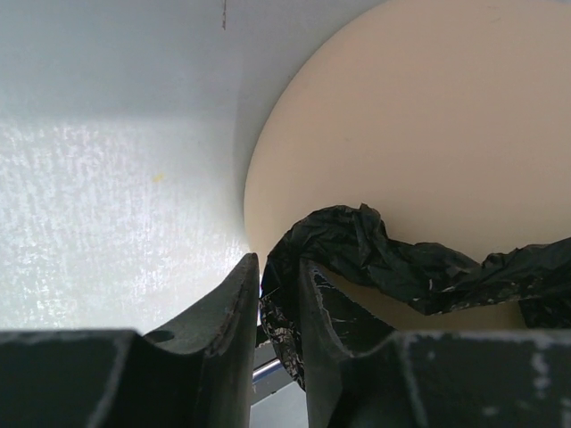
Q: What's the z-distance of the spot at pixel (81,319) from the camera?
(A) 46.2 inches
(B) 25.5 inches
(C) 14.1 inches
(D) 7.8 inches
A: D
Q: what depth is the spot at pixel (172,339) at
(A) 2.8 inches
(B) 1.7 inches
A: A
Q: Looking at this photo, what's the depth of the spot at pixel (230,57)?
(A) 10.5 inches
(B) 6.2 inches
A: B
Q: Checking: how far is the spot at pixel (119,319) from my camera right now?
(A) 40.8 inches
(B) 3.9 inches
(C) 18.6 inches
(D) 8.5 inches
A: D
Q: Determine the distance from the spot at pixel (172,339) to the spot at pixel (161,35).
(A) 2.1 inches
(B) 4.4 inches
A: B
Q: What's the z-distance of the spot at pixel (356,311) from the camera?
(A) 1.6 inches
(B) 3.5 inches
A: B
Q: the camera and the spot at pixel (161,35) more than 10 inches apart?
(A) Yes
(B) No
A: B
